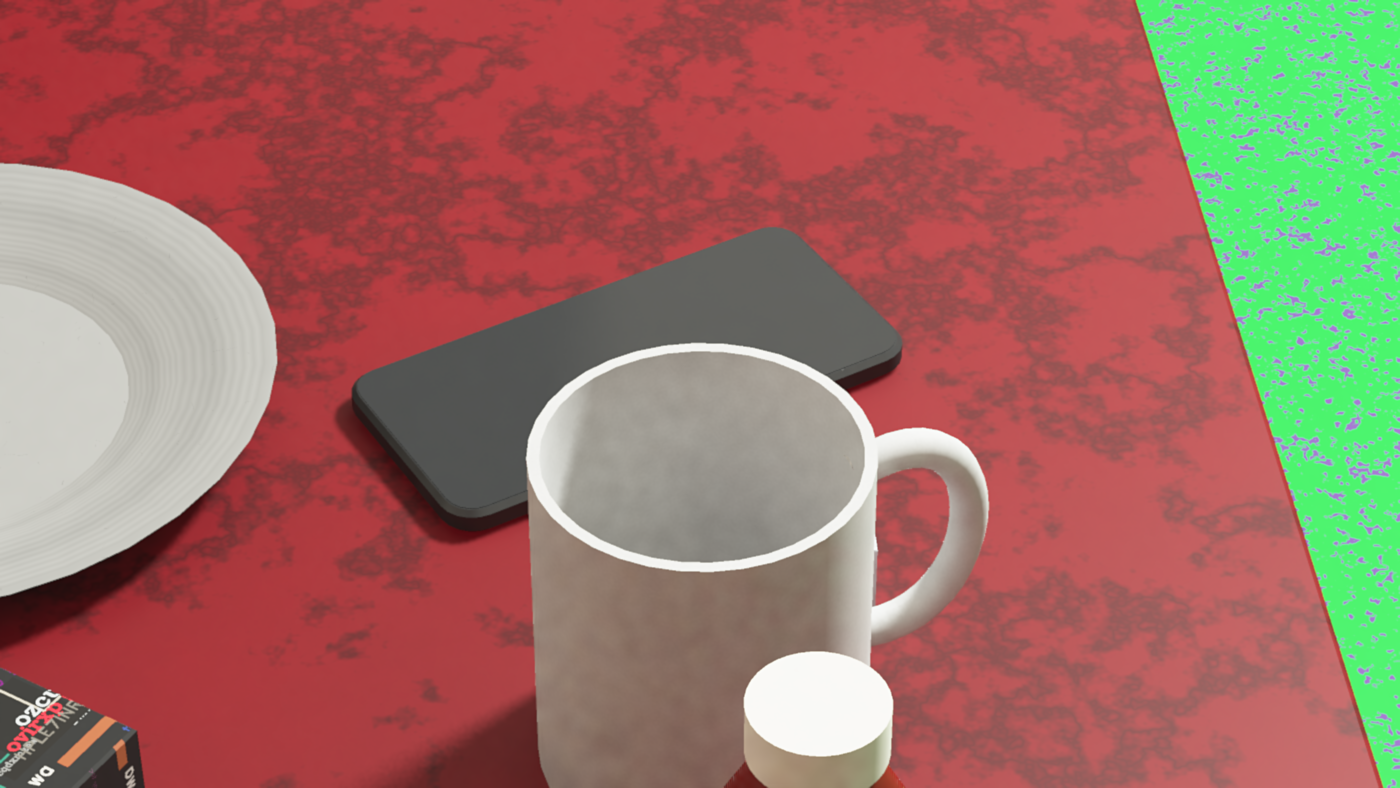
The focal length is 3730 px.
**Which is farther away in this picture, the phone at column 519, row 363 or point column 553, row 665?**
The phone at column 519, row 363.

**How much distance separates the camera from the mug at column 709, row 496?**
98 centimetres.

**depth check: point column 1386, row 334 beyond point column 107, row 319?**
Yes.

